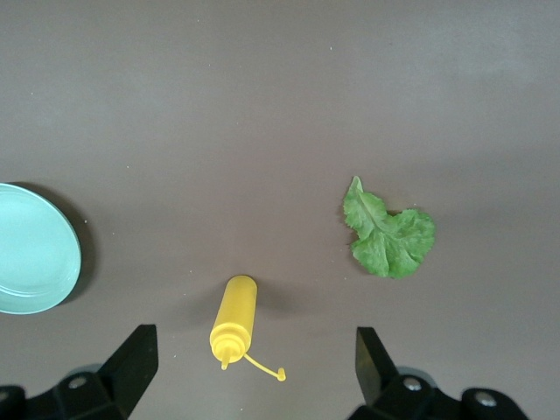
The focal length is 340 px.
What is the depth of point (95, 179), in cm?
47.4
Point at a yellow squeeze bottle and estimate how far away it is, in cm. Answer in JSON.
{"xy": [232, 332], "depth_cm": 38.0}
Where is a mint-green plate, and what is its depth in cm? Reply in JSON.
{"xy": [39, 245], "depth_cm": 49.2}
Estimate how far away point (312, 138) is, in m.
0.46
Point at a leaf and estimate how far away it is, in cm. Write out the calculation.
Position in the image: (391, 247)
Endpoints: (344, 214), (424, 257)
Size in the image = sqrt((424 - 344)^2 + (257 - 214)^2) = 91 px
Real size ≈ 13.9 cm
Depth = focal length * real size / size in the image = 340 * 13.9 / 91 = 51.9 cm
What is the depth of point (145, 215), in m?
0.49
